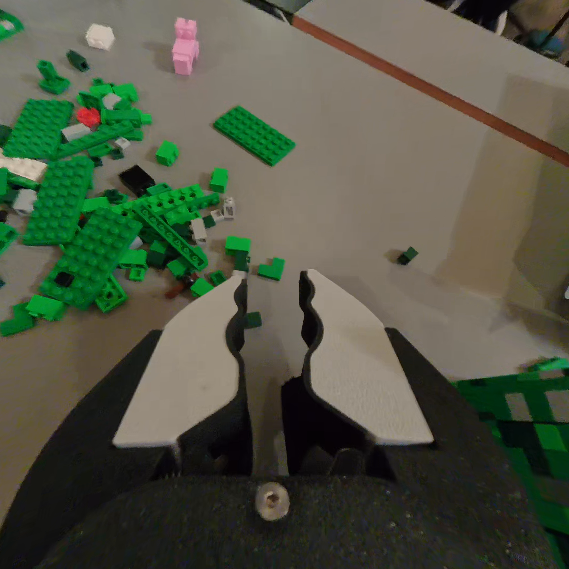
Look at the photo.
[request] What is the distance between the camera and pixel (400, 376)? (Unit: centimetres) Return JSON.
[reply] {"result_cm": 7.7}
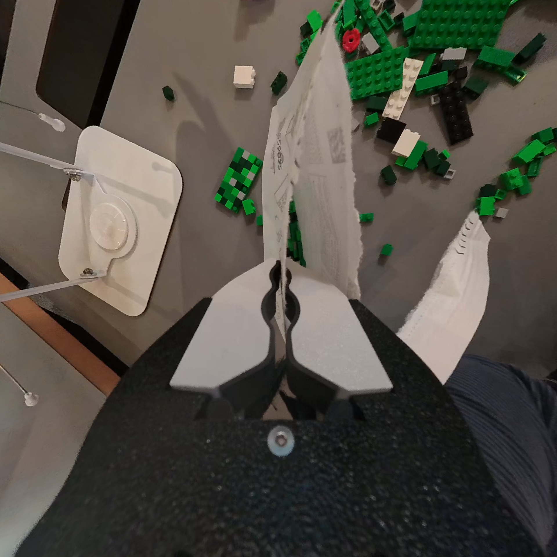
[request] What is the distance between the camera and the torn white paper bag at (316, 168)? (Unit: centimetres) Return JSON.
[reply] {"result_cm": 9.7}
